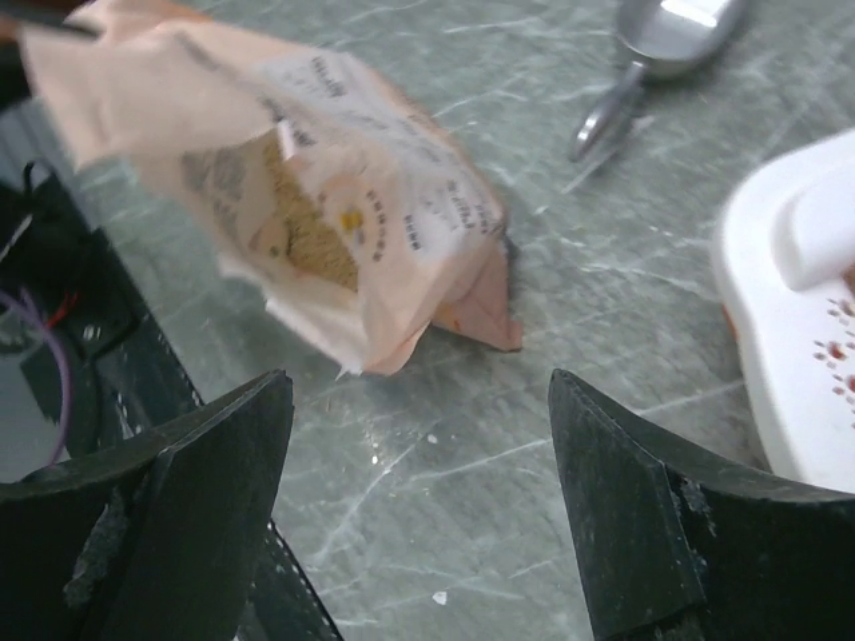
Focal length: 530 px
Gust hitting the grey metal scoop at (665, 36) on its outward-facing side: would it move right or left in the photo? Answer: Left.
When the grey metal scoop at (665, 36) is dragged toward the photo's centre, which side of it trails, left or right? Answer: Right.
